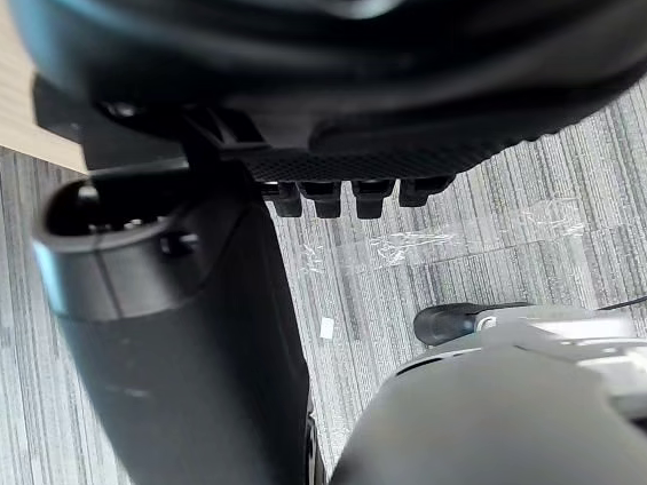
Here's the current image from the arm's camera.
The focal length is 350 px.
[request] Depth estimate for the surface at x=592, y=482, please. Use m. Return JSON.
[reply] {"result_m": 0.069}
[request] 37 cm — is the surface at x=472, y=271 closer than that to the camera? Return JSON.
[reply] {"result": false}
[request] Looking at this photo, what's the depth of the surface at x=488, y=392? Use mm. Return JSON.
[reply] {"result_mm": 111}
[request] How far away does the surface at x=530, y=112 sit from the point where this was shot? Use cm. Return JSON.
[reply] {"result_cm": 5.7}
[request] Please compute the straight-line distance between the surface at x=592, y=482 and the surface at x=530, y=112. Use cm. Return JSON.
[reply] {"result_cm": 7.7}
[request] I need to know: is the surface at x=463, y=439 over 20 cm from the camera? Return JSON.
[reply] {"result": false}
